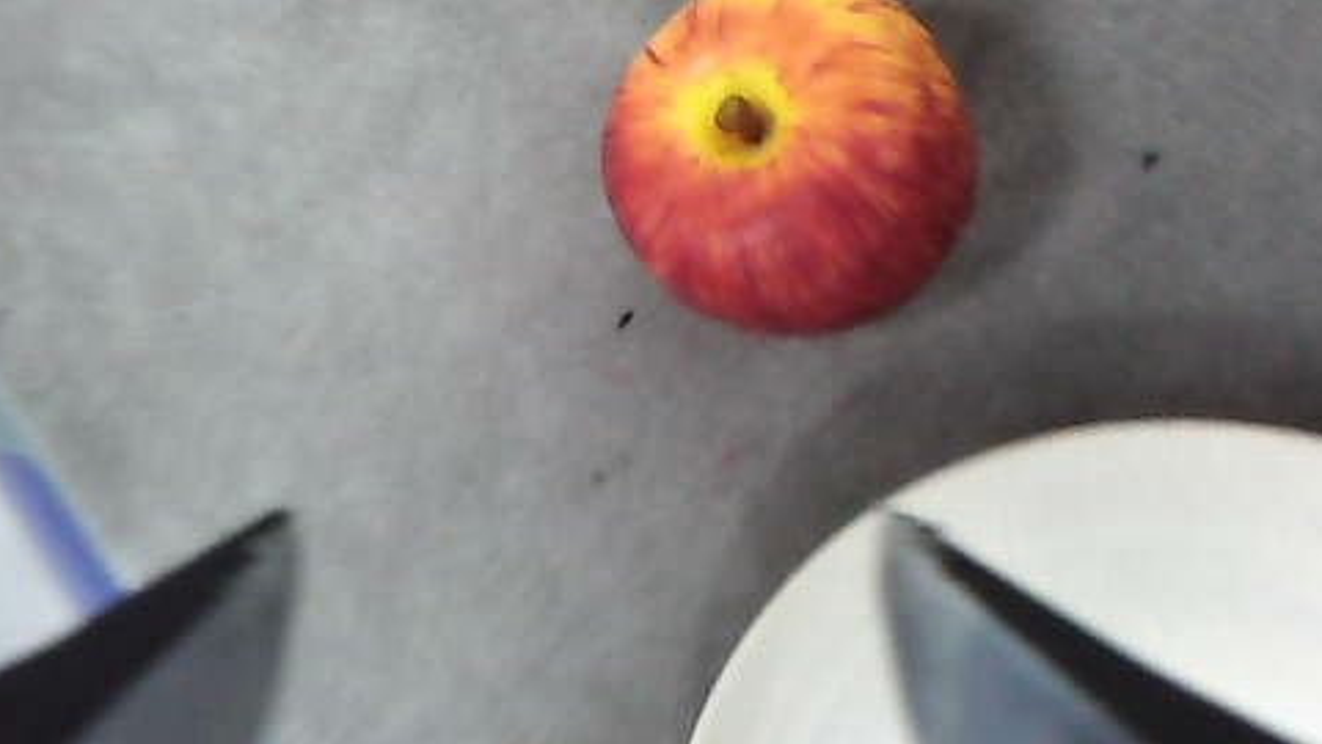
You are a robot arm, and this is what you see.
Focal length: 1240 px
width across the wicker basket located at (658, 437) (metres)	Not in view.
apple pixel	(791, 152)
